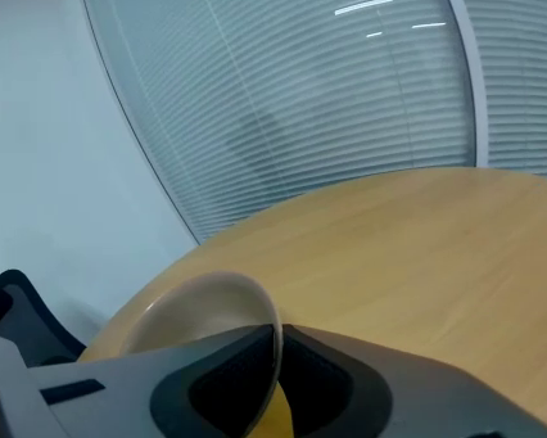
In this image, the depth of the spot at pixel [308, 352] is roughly eight centimetres.
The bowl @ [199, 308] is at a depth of fifteen centimetres.
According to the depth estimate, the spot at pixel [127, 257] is seventy-one centimetres from the camera.
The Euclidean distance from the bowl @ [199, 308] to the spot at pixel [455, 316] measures twenty-one centimetres.
